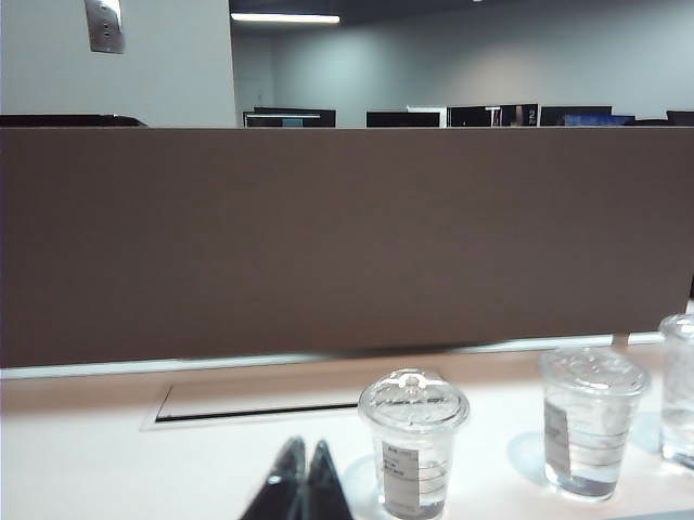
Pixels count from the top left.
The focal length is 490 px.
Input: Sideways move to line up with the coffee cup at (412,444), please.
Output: Right by 53 mm
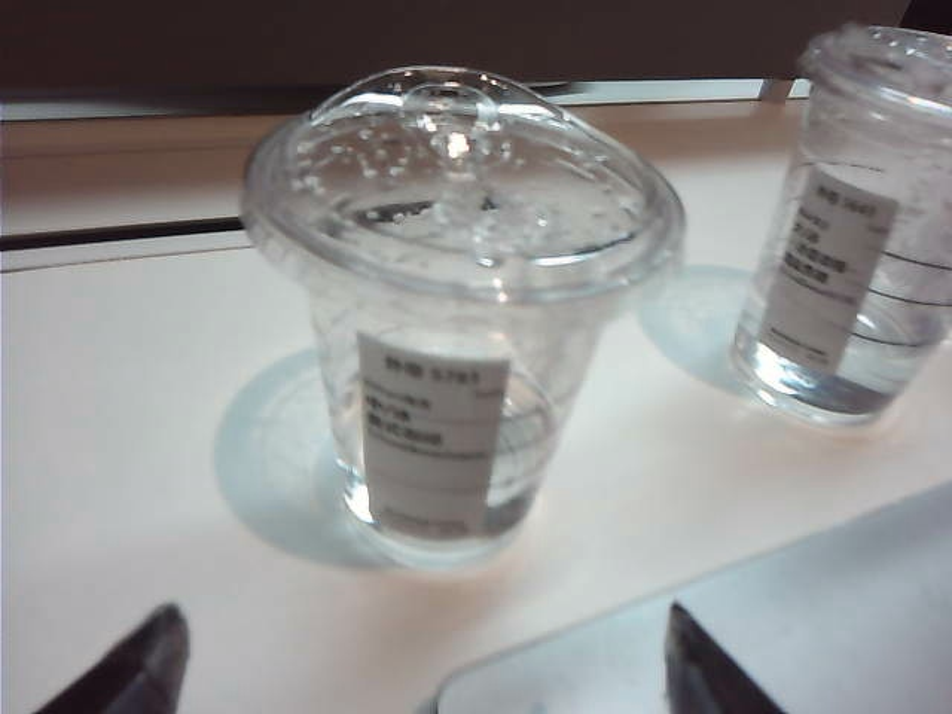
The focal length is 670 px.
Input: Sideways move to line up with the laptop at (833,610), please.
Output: Right by 100 mm
